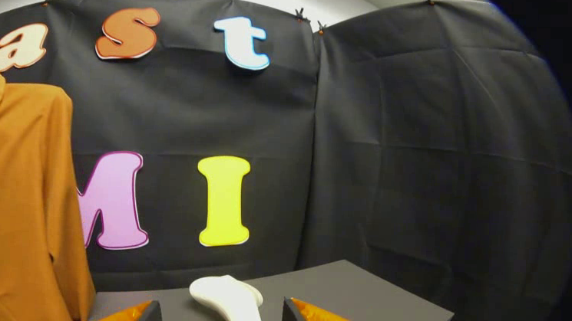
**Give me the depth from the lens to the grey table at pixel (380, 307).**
approx. 0.318 m

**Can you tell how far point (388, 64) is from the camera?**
approx. 0.848 m

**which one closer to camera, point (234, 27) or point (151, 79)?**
point (151, 79)

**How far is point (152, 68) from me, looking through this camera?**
approx. 0.645 m

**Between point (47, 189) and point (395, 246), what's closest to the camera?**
point (47, 189)

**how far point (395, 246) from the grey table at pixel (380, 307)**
approx. 0.481 m

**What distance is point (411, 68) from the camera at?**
approx. 0.777 m

